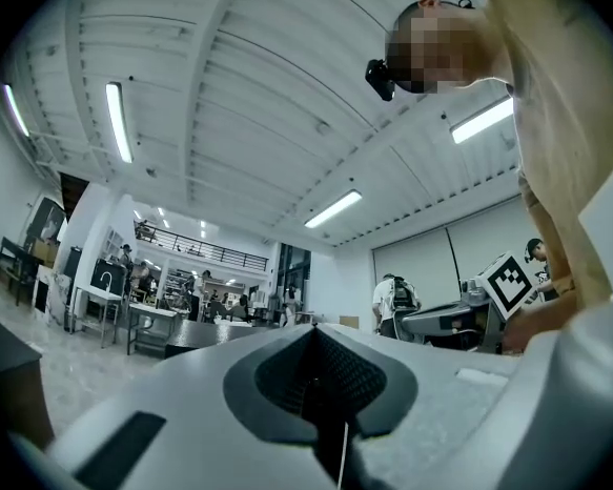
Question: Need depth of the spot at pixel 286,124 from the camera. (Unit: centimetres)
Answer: About 148.4 centimetres

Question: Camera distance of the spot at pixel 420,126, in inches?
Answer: About 48.5 inches

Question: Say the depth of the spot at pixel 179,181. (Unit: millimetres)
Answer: About 2228 millimetres

